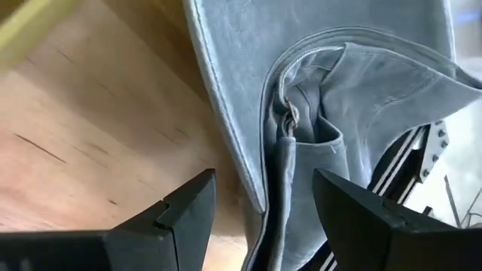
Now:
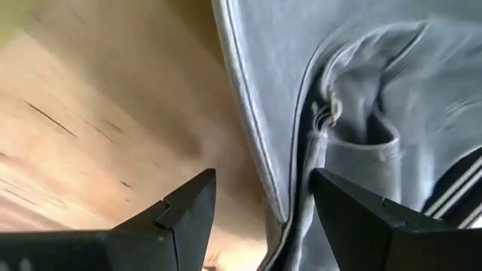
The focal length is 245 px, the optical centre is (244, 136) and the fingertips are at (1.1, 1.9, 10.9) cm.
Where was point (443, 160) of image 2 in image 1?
[376, 151]
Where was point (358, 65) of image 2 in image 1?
[301, 80]
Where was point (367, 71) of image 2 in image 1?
[309, 84]
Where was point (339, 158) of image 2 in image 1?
[302, 154]
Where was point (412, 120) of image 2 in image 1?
[348, 121]
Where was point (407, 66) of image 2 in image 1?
[337, 79]
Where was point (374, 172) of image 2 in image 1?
[329, 163]
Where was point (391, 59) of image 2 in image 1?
[325, 74]
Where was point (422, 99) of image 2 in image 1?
[353, 104]
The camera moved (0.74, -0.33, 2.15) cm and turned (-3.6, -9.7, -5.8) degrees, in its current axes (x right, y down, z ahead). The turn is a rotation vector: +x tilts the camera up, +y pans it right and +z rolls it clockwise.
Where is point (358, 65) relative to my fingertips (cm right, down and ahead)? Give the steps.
Match in image 1: (301, 80)
Lens distortion: small
Without the rotation = (301, 80) rotated by (3.6, 9.7, 5.8) degrees = (355, 68)
Shift in x = 355 - 358 = -3 px, too small to triangulate
Depth ≈ 11.2 cm
Right of the camera = (x - centre x) × depth / focal length = (358 - 244) × 11.2 / 245 = 5.2 cm
Down from the camera = (y - centre y) × depth / focal length = (65 - 136) × 11.2 / 245 = -3.2 cm
Offset = (right, down, depth) - fingertips = (5.2, -3.2, 11.2) - (1.1, 1.9, 10.9) = (4.1, -5.1, 0.3) cm
If I closed now, would that point be between the fingertips? no
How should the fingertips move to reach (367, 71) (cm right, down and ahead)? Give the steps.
Match in image 1: (309, 84)
Lens distortion: small
Without the rotation = (309, 84) rotated by (3.6, 9.7, 5.8) degrees = (364, 73)
Shift in x = 364 - 367 = -3 px, too small to triangulate
Depth ≈ 11.6 cm
Right of the camera = (x - centre x) × depth / focal length = (367 - 244) × 11.6 / 245 = 5.8 cm
Down from the camera = (y - centre y) × depth / focal length = (71 - 136) × 11.6 / 245 = -3.1 cm
Offset = (right, down, depth) - fingertips = (5.8, -3.1, 11.6) - (1.1, 1.9, 10.9) = (4.7, -5.0, 0.7) cm
If I closed now, would that point be between the fingertips? no
